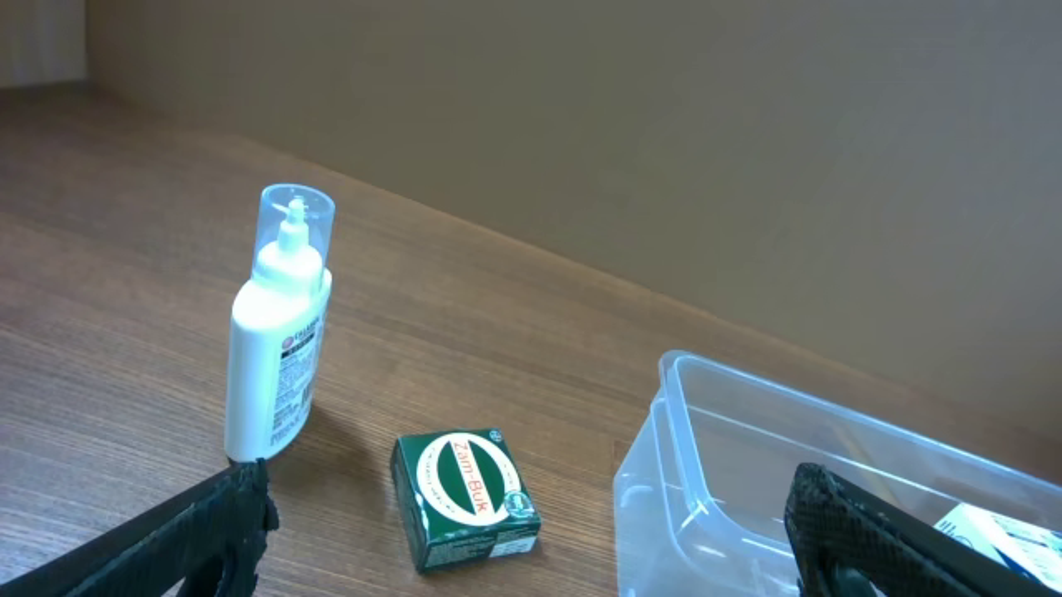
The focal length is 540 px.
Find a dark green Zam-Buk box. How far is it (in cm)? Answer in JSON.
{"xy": [470, 514], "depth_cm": 25.9}
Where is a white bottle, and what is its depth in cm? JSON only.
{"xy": [282, 299], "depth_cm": 23.0}
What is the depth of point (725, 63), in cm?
51.8
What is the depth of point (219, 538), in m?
0.080
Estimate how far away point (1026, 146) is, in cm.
52.2
